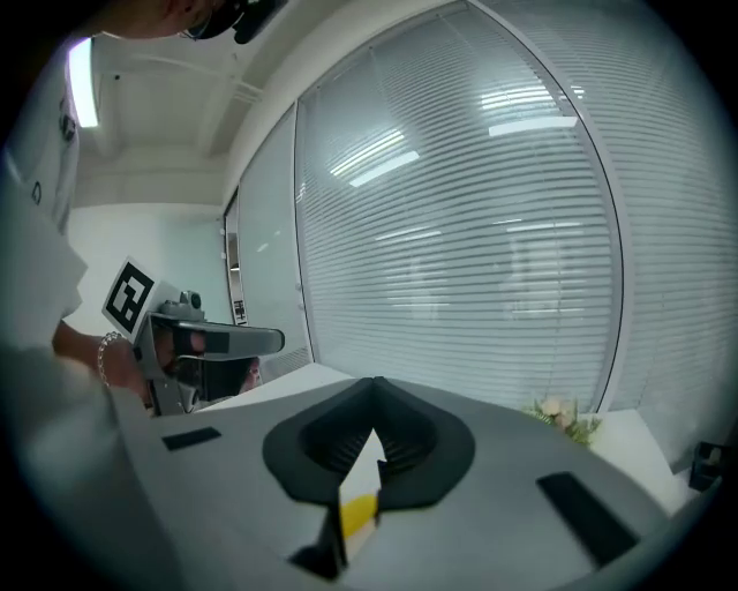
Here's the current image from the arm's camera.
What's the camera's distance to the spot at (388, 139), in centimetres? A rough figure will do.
47
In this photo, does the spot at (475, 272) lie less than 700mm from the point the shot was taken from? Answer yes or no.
yes
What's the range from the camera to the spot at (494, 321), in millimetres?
375
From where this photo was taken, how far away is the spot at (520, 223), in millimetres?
312
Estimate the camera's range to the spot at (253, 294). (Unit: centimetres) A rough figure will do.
125
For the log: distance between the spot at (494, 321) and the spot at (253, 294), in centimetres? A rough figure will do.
153
